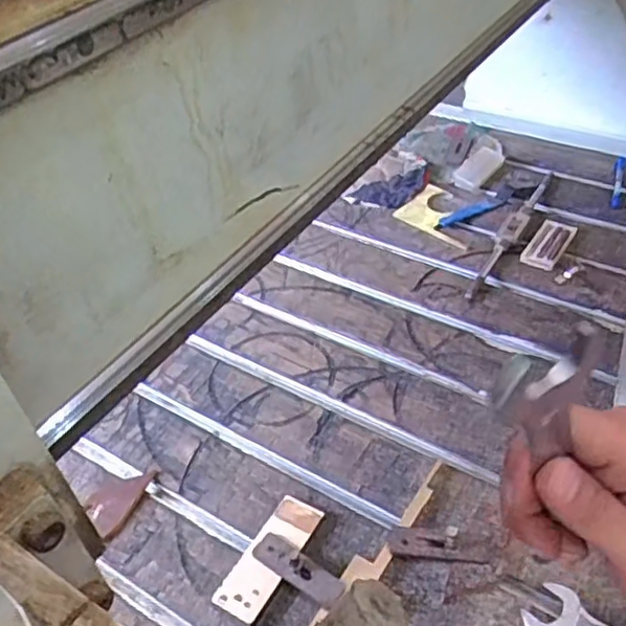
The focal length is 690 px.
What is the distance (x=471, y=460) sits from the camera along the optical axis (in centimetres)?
76.0

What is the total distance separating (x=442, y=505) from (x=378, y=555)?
9.6cm

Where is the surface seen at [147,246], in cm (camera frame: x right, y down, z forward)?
(-10.6, -4.3, 44.9)

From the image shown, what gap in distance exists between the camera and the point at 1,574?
0.23 meters

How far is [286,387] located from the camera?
86.2 centimetres

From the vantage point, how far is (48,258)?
390mm

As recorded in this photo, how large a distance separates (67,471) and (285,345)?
0.30m

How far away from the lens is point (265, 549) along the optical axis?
27.03 inches

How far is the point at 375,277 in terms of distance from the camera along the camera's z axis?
3.283ft

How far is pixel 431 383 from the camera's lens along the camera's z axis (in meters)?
0.84

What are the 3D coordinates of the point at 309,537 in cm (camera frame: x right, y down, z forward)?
(-0.3, 23.0, 70.1)

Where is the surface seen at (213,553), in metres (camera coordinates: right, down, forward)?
(-0.102, 0.247, 0.708)

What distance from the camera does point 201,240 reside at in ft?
1.59

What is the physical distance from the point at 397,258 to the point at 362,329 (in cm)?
14.8

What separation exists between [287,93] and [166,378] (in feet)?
1.56

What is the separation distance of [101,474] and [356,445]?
29.2cm

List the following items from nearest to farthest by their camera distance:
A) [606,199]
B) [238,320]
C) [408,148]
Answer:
1. [238,320]
2. [606,199]
3. [408,148]

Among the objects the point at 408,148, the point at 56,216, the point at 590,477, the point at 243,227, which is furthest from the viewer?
the point at 408,148

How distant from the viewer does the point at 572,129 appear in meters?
1.24

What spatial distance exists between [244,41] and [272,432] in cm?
47.9

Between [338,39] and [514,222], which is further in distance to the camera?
[514,222]

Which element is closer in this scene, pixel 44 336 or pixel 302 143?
pixel 44 336

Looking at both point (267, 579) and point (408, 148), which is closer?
point (267, 579)
